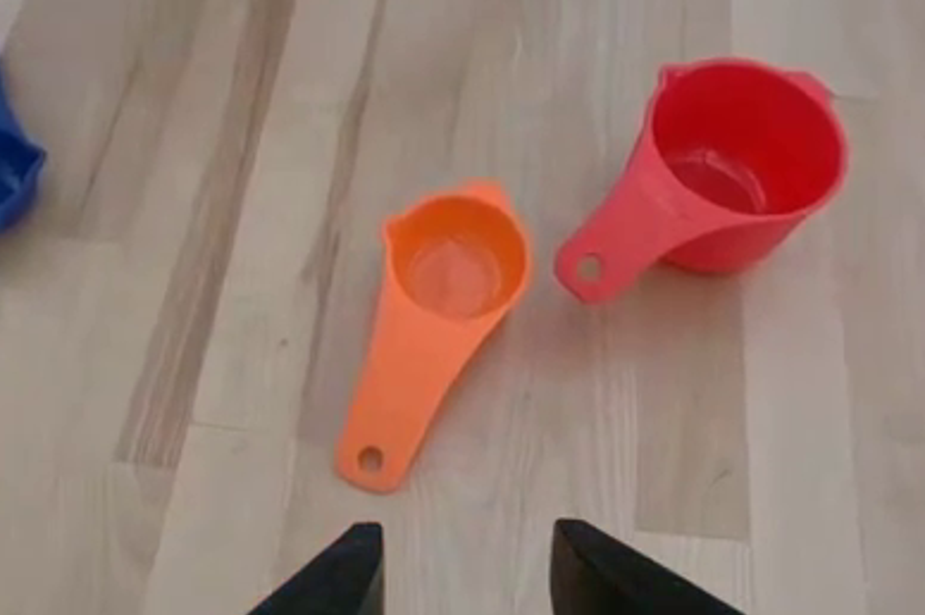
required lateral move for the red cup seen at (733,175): Right
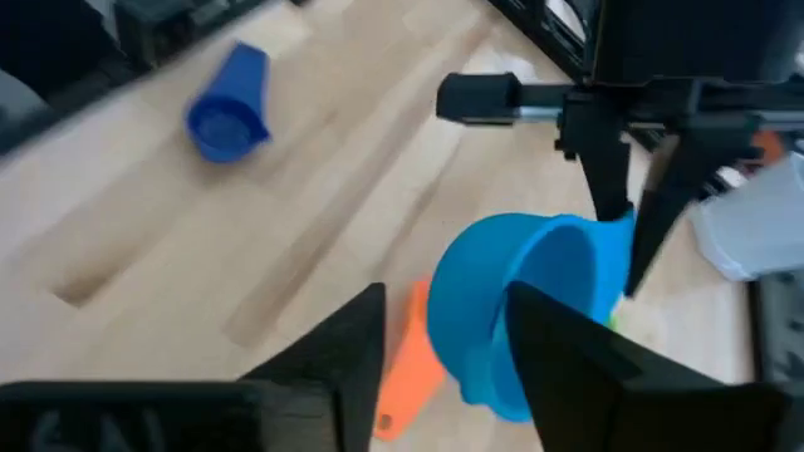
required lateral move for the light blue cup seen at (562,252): Right
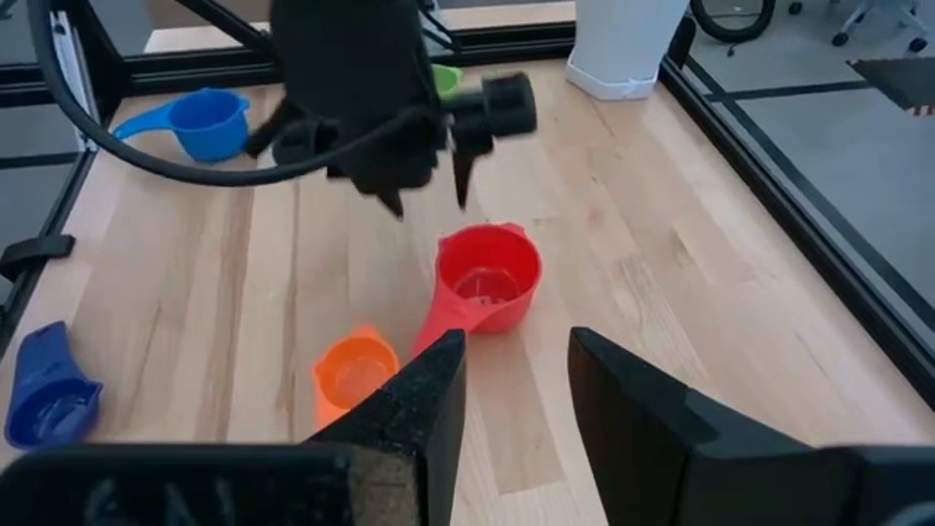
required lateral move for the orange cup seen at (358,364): Left
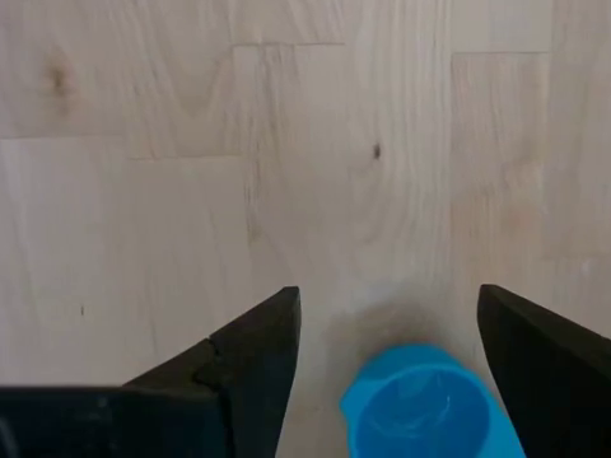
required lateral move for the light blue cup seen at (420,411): Right
